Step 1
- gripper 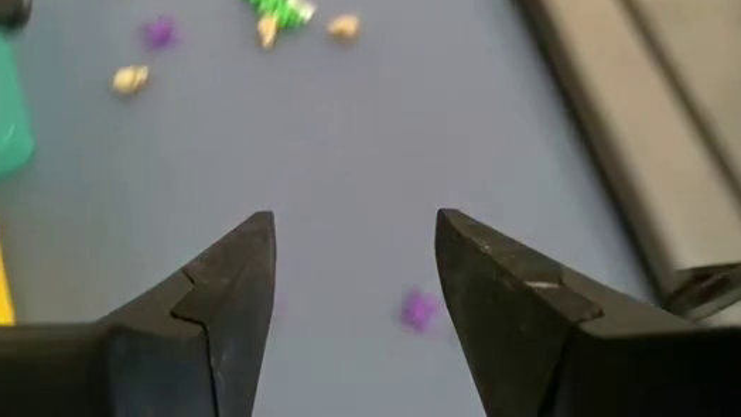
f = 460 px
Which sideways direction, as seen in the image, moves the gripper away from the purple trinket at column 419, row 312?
left

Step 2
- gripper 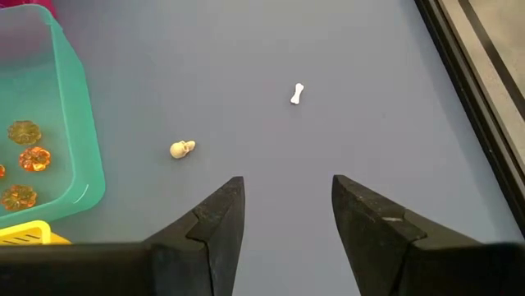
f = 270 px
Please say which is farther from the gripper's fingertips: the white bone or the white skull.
white bone

